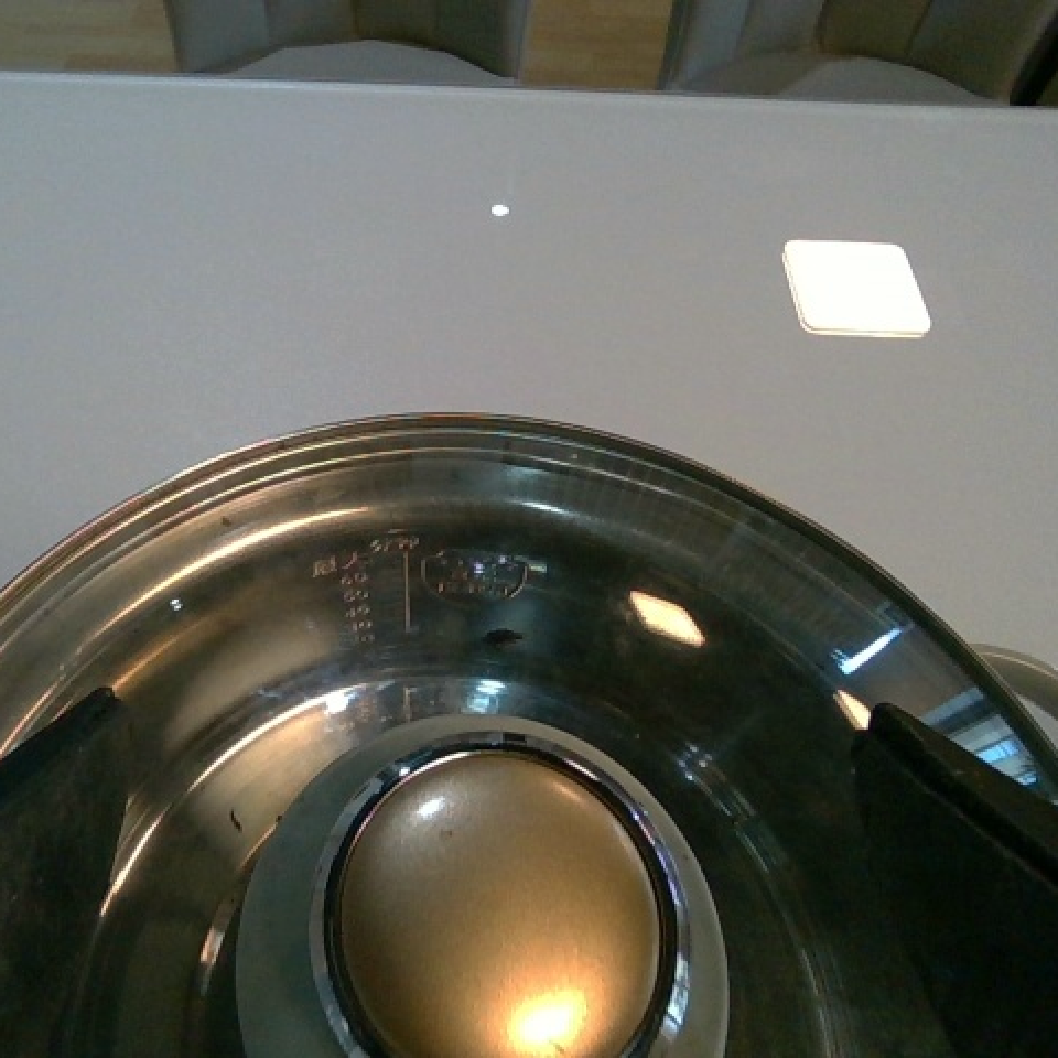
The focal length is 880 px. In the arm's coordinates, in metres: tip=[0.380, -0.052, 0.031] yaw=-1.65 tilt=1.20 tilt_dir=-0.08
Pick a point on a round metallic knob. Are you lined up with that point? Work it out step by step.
Round metallic knob: pixel (499, 918)
Spot straight below the gripper: (474, 771)
Offset right in the image ≈ 0.002 m
Offset up in the image ≈ -0.018 m
Image right, in the arm's axes = (cos(yaw), sin(yaw)) = (cos(-1.65), sin(-1.65)) = (-0.079, -0.997)
Image up, in the arm's axes = (-sin(yaw), cos(yaw)) = (0.997, -0.079)
Move = offset right × image right + offset up × image up = 0.002 × (-0.079, -0.997) + (-0.018) × (0.997, -0.079) = (-0.018, -0.001) m
New position = tip + move = (0.380, -0.052) + (-0.018, -0.001) = (0.362, -0.053) m
Distance to move = √((-0.018)² + (-0.001)²) = 0.018 m
Lined up (within 0.02 m)? 0.018 < 0.02, so yes
